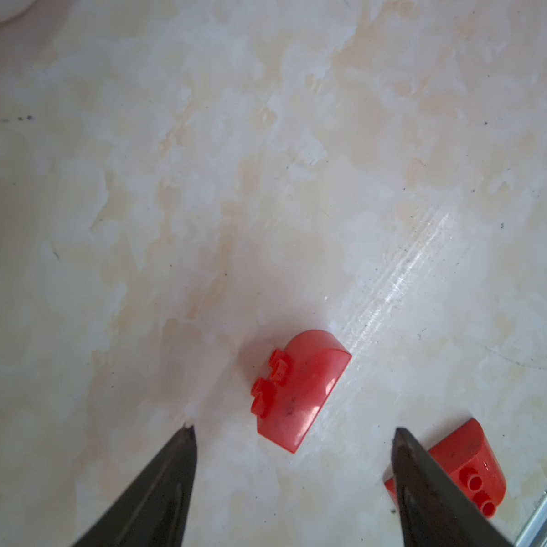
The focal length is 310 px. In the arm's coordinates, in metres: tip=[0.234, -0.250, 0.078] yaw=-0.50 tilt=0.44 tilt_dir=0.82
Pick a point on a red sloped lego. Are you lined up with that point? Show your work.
Red sloped lego: pixel (300, 391)
Going straight down, the gripper lands at: (280, 391)
Offset right in the picture ≈ 0.008 m
Offset up in the picture ≈ 0.000 m
Picture right, in the arm's axes = (cos(yaw), sin(yaw)) = (cos(-0.50), sin(-0.50)) = (0.878, -0.479)
Picture up, in the arm's axes = (-sin(yaw), cos(yaw)) = (0.479, 0.878)
Move = offset right * picture right + offset up * picture up = 0.008 * (0.878, -0.479) + 0.000 * (0.479, 0.878) = (0.007, -0.004) m
Target = tip + move = (0.234, -0.250) + (0.007, -0.004) = (0.241, -0.254) m
Distance to move = sqrt(0.007^2 + (-0.004)^2) = 0.008 m
Lined up (within 0.02 m)? 0.008 < 0.02, so yes
